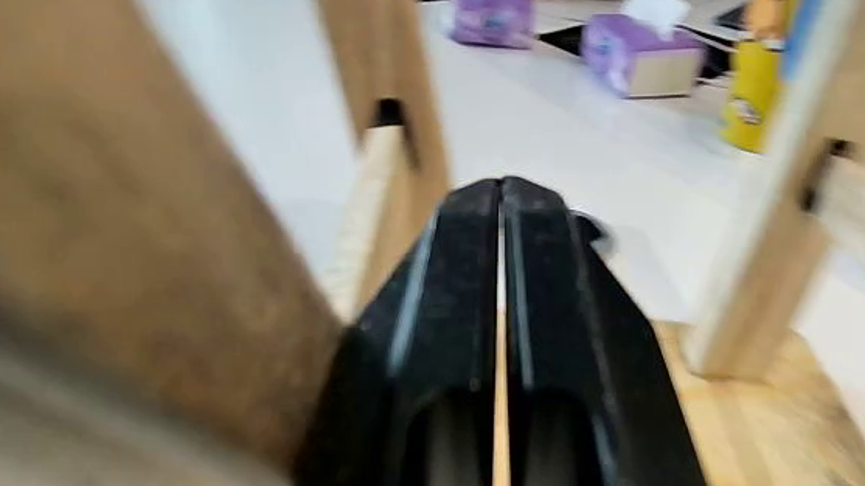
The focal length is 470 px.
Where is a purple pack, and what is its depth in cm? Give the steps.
Location: (491, 10)
Edge pixels: (451, 16), (532, 13)
Size in pixels = sqrt((532 - 451)^2 + (16 - 13)^2) = 81 px
True size: about 11.0 cm
Depth = focal length * true size / size in pixels = 470 * 11.0 / 81 = 63.8 cm
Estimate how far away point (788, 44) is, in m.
0.399
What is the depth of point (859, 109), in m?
0.160
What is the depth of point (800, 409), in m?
0.239
